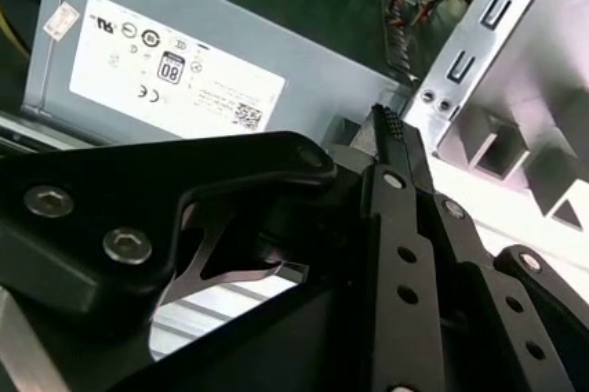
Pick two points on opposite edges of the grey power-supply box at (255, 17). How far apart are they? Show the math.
Real span ≈ 15.3 cm
Edges: (40, 19), (382, 17)
Apparent span = √((382 − 40)² + (19 − 17)²) = 342 px
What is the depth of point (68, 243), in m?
0.073
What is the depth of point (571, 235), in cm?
44.5
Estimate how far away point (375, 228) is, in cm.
10.0
